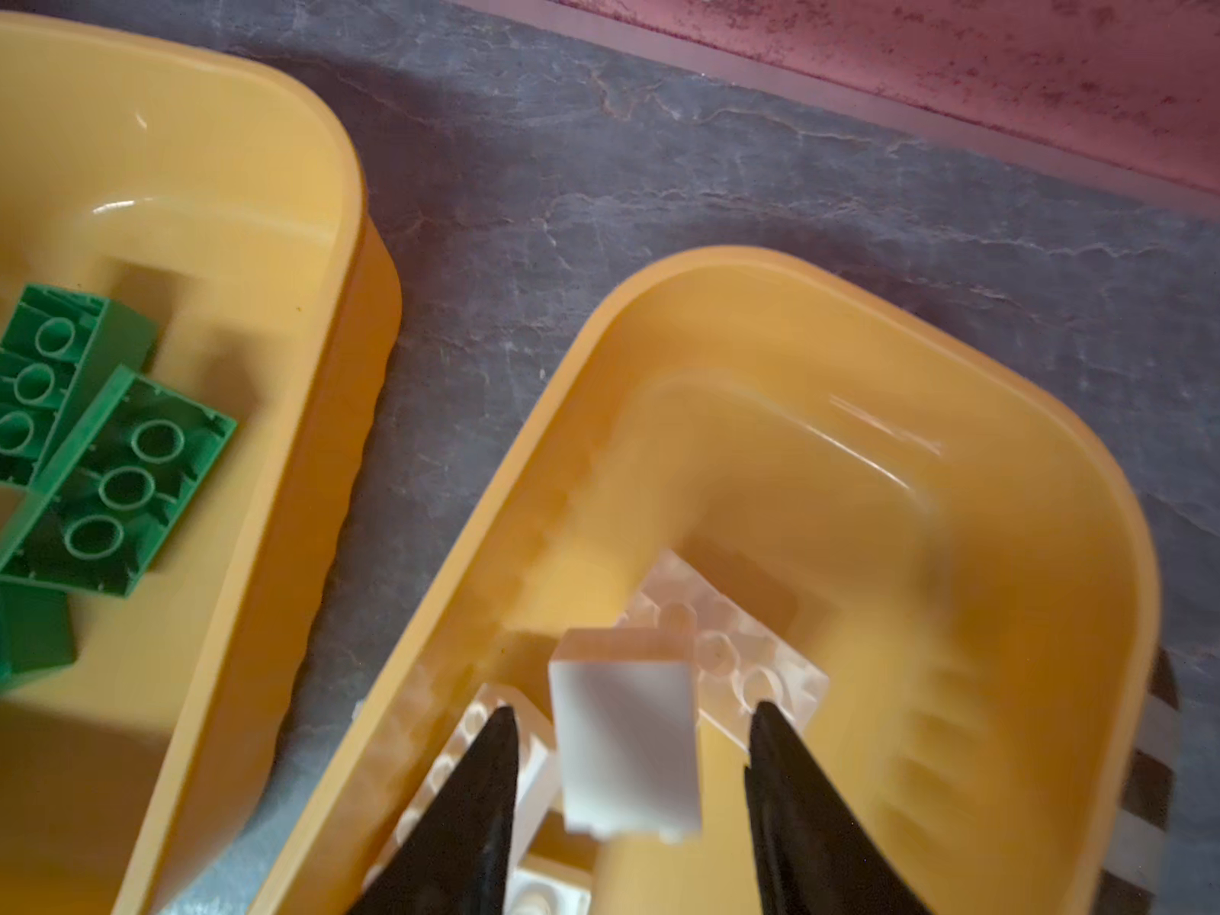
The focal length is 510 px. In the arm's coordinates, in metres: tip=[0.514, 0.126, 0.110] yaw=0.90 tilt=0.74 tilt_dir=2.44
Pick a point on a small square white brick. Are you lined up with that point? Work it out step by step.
Small square white brick: at (621, 675)
Going straight down, the gripper lands at: (626, 725)
Offset right in the picture ~ -0.001 m
Offset up in the picture ~ 0.009 m
Picture right, in the arm's axes = (cos(yaw), sin(yaw)) = (cos(0.90), sin(0.90)) = (0.622, 0.783)
Picture up, in the arm's axes = (-sin(yaw), cos(yaw)) = (-0.783, 0.622)
Move = offset right * picture right + offset up * picture up = -0.001 * (0.622, 0.783) + 0.009 * (-0.783, 0.622) = (-0.008, 0.005) m
New position = tip + move = (0.514, 0.126) + (-0.008, 0.005) = (0.506, 0.131) m
Length of the move = sqrt((-0.008)**2 + 0.005**2) = 0.009 m
Lined up (within 0.02 m)? 0.009 < 0.02, so yes
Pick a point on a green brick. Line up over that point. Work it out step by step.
Green brick: at (108, 497)
Going straight down, the gripper lands at: (626, 725)
Offset right in the picture ~ -0.165 m
Offset up in the picture ~ 0.053 m
Picture right, in the arm's axes = (cos(yaw), sin(yaw)) = (cos(0.90), sin(0.90)) = (0.622, 0.783)
Picture up, in the arm's axes = (-sin(yaw), cos(yaw)) = (-0.783, 0.622)
Move = offset right * picture right + offset up * picture up = -0.165 * (0.622, 0.783) + 0.053 * (-0.783, 0.622) = (-0.144, -0.096) m
New position = tip + move = (0.514, 0.126) + (-0.144, -0.096) = (0.370, 0.030) m
Length of the move = sqrt((-0.144)**2 + (-0.096)**2) = 0.173 m
Lined up before moving (within 0.02 m)? 0.173 >= 0.02, so no
